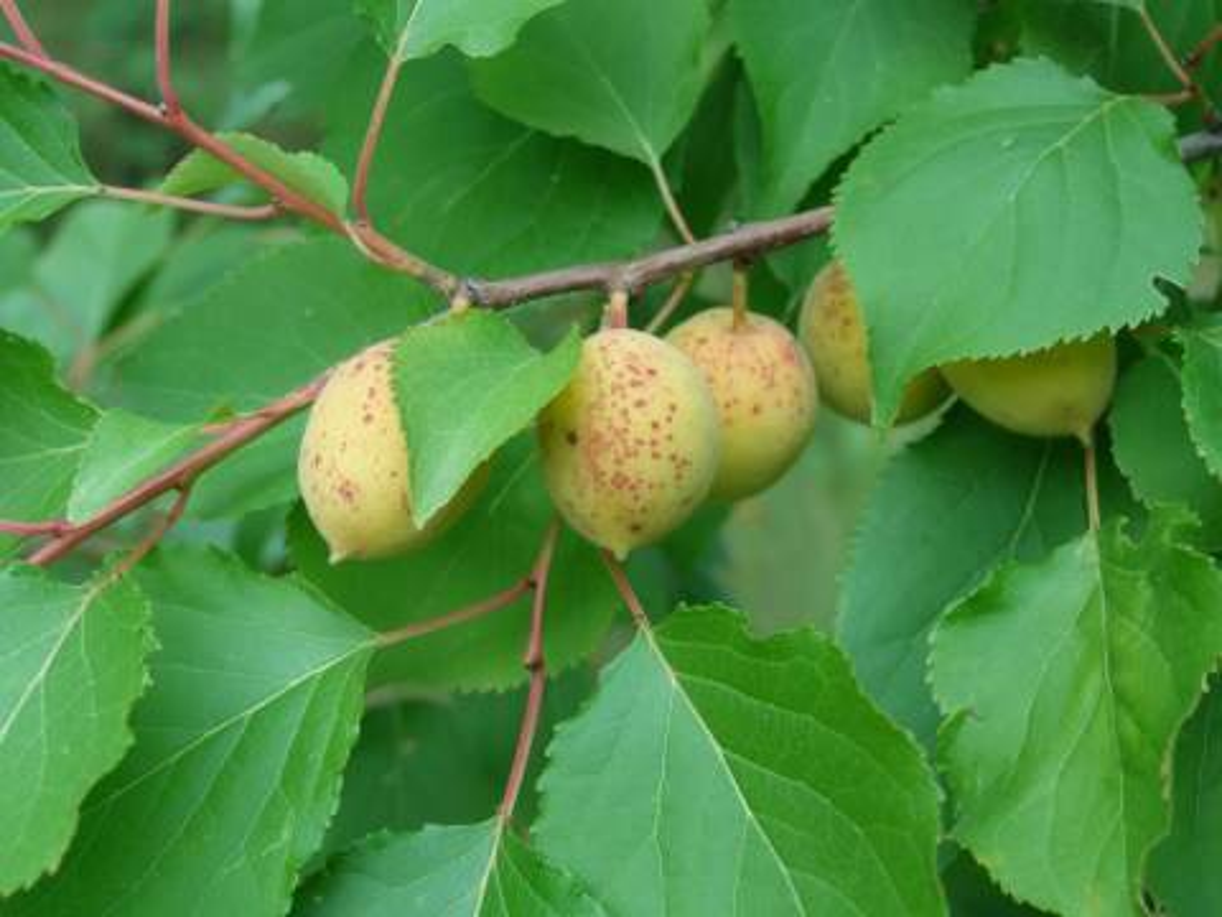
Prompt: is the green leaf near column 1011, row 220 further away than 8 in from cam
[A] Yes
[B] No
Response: [A] Yes

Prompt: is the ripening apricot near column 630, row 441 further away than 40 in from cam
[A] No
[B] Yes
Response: [A] No

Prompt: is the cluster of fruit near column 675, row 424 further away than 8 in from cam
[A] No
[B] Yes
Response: [B] Yes

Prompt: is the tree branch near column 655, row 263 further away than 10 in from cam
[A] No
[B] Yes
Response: [B] Yes

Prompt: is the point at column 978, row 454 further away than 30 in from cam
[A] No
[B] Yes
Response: [A] No

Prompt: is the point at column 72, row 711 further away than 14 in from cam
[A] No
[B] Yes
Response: [B] Yes

